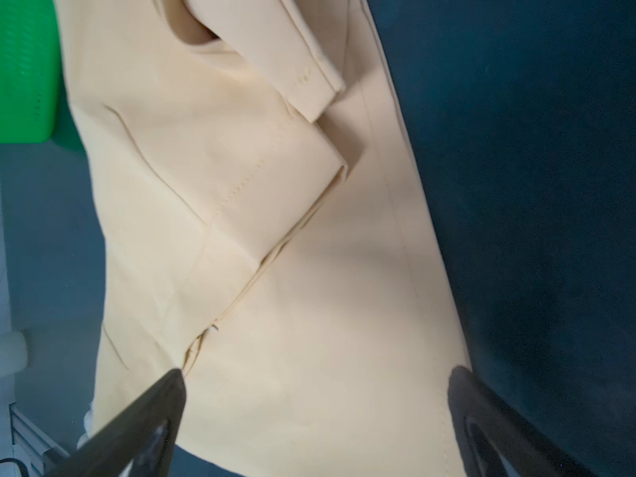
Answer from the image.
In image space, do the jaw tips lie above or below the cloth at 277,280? below
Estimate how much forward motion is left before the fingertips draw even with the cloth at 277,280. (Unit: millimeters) 61
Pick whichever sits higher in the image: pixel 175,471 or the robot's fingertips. the robot's fingertips
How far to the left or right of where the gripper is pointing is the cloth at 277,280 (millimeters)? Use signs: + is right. -19
